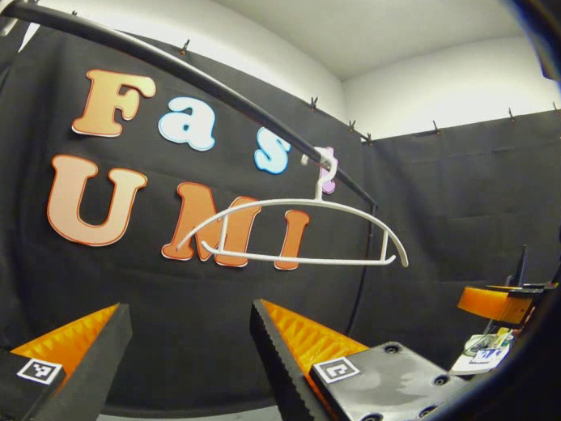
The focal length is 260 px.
Tell me how far it is between the spot at pixel (278, 30) and the spot at pixel (49, 242). (Unit: feet) Use a full sentence.
The spot at pixel (278, 30) and the spot at pixel (49, 242) are 7.1 feet apart.
The spot at pixel (337, 310) and the spot at pixel (49, 242): which of them is farther from the lens? Use a full sentence.
In this photo, of the spot at pixel (337, 310) and the spot at pixel (49, 242), the more distant one is the spot at pixel (337, 310).
I need to know which of the spot at pixel (336, 271) and the spot at pixel (168, 213) is farther from the camera. Use a full sentence.
In terms of distance to the camera, between the spot at pixel (336, 271) and the spot at pixel (168, 213) the larger belongs to the spot at pixel (336, 271).
How far from the camera would you say the spot at pixel (278, 30) is? (Unit: feet) Use a full sentence.
The z-distance from the camera to the spot at pixel (278, 30) is 5.2 feet.
